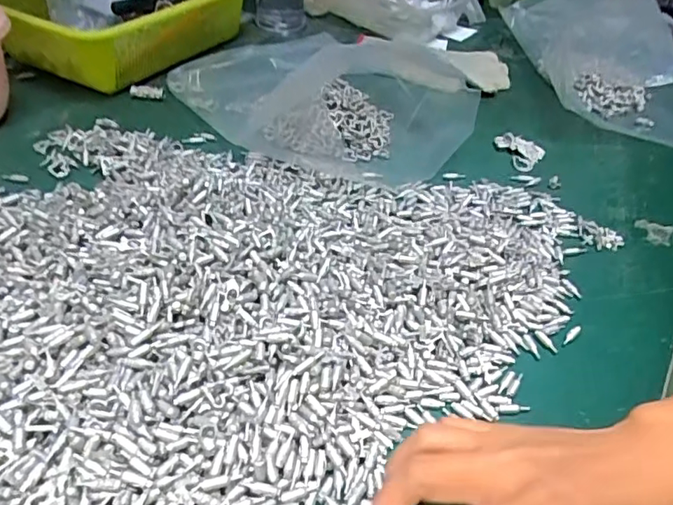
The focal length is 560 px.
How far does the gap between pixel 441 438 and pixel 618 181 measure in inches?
14.85

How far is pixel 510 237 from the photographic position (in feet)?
1.383

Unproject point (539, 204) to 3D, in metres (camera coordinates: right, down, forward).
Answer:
(0.176, -0.041, 0.467)

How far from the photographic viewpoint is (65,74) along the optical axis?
0.623m

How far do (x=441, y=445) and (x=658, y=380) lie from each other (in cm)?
18.3

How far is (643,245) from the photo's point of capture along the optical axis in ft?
1.410

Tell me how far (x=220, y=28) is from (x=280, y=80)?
14.2 cm

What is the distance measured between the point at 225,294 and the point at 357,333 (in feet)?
0.275

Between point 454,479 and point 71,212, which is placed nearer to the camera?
point 454,479

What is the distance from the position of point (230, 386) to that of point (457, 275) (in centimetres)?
17.0

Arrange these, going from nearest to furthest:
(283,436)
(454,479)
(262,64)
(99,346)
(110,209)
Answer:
(454,479), (283,436), (99,346), (110,209), (262,64)

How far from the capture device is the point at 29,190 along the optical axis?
0.464m

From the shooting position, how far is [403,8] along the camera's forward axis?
2.680 feet

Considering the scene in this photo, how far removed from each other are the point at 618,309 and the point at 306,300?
0.221m

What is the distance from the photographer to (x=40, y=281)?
37.7 centimetres

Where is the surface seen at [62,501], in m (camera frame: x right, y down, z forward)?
(-0.122, 0.112, 0.259)

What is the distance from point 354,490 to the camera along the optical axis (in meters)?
0.271

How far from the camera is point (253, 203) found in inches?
17.25

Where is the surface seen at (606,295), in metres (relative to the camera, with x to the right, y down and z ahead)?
(0.196, 0.032, 0.385)

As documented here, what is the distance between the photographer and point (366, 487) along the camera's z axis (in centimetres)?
27.3

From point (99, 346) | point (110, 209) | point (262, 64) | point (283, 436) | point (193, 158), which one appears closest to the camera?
point (283, 436)

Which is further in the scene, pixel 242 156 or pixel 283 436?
pixel 242 156
